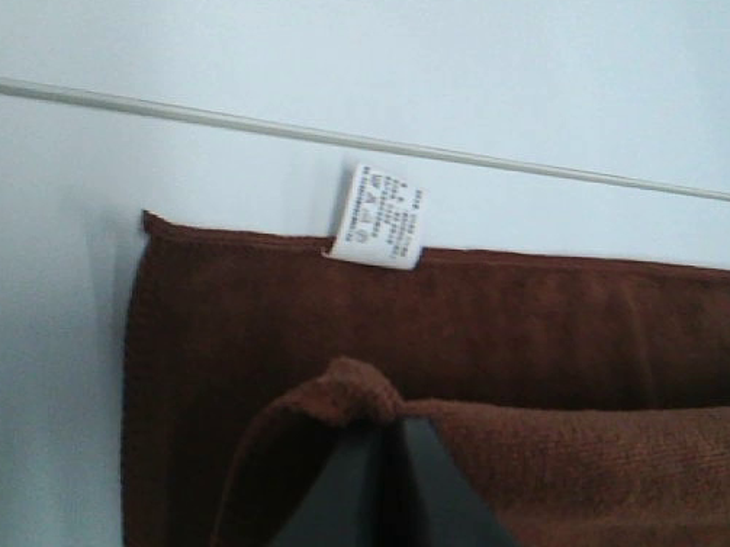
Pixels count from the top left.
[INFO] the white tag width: 1.0 in
